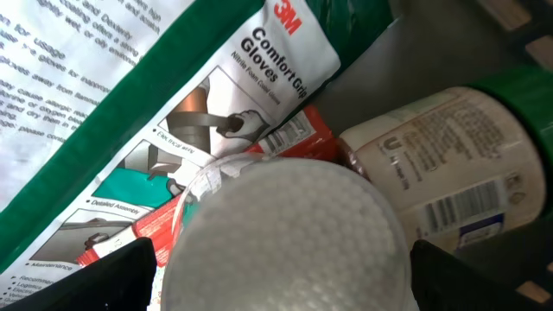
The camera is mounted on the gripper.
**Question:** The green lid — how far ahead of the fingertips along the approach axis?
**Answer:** 3.8 centimeters.

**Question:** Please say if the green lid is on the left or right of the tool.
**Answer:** Right.

